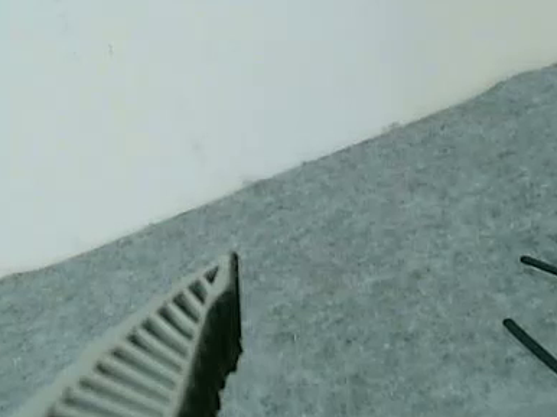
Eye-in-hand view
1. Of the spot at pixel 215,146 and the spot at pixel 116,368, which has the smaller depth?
the spot at pixel 116,368
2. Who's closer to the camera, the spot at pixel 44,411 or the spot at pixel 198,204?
the spot at pixel 44,411
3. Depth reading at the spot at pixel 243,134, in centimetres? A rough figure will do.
~47 cm
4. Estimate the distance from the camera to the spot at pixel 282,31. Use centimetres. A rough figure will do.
~45 cm
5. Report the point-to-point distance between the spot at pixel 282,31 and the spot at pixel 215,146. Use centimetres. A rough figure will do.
~10 cm
